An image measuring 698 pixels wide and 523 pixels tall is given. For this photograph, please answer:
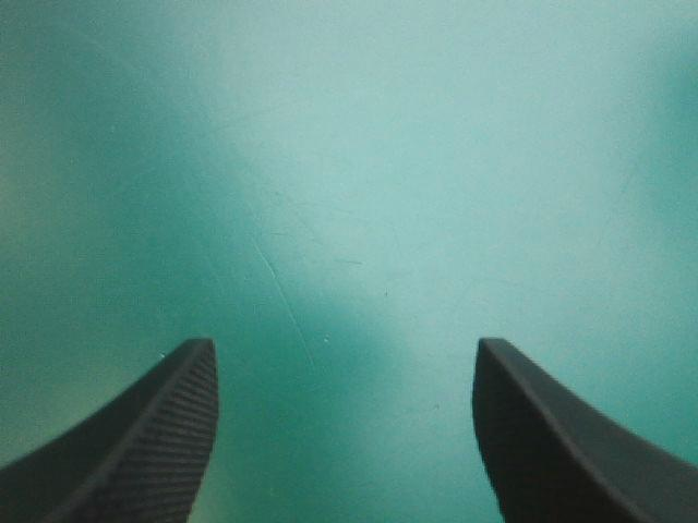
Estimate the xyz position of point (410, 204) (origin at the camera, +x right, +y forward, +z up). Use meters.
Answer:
(0.037, 0.303, 0.017)

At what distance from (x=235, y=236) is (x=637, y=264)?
0.224m

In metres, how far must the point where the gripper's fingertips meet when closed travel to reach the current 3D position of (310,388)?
0.178

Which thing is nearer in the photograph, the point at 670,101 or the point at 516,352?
the point at 516,352

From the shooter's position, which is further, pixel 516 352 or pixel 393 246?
pixel 393 246

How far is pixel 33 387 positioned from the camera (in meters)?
0.286

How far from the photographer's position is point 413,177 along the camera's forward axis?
0.306 m

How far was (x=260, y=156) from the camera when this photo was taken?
0.306 m

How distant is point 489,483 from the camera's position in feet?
0.933

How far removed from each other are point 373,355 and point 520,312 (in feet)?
0.274

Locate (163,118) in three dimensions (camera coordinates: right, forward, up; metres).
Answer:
(-0.103, 0.308, 0.066)

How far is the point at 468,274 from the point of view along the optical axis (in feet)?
0.978

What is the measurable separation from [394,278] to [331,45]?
5.55 inches

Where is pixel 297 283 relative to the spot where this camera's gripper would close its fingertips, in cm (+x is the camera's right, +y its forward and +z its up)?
(-2.8, 17.7, 0.4)

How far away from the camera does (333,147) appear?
0.308 metres

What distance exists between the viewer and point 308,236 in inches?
11.81

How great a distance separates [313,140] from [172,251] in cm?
10.0

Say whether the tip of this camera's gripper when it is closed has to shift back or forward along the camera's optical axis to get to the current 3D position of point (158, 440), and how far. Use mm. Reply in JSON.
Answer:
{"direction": "back", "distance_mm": 33}

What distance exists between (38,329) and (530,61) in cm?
31.2

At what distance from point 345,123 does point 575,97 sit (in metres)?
0.134

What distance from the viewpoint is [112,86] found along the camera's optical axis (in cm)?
31.0

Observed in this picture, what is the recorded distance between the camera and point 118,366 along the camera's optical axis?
0.288 m

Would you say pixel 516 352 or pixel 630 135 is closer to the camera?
pixel 516 352

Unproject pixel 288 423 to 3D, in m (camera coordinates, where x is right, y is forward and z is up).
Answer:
(-0.030, 0.287, -0.100)

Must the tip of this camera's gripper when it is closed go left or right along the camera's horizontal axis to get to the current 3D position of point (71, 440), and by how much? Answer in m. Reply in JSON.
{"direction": "left", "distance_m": 0.040}
